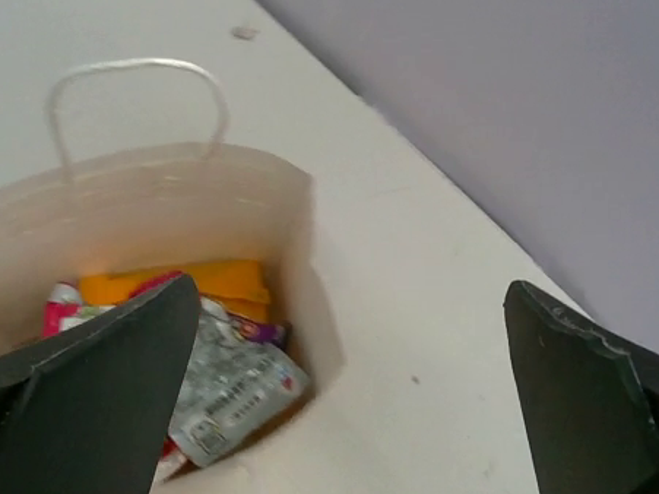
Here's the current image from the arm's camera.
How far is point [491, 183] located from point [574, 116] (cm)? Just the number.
14.9

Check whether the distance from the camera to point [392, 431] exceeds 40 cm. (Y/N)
Y

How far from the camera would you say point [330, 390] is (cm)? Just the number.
55.8

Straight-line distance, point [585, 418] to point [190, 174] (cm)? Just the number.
28.6

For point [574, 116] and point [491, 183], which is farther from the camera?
point [491, 183]

